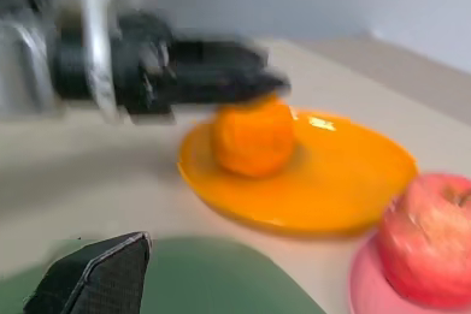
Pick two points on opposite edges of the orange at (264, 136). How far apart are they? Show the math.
Real size ≈ 6.9 cm
Edge pixels: (213, 150), (295, 129)
Apparent size = √((295 - 213)² + (150 - 129)²) = 85 px
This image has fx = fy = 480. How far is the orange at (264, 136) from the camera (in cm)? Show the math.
Depth = focal length · real size / apparent size = 480 · 6.9 / 85 = 39.0 cm
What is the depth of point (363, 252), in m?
0.300
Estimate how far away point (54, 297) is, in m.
0.068
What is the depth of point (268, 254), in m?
0.317
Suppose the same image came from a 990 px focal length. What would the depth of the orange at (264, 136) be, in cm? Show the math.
Depth = focal length · real size / apparent size = 990 · 6.9 / 85 = 80.4 cm
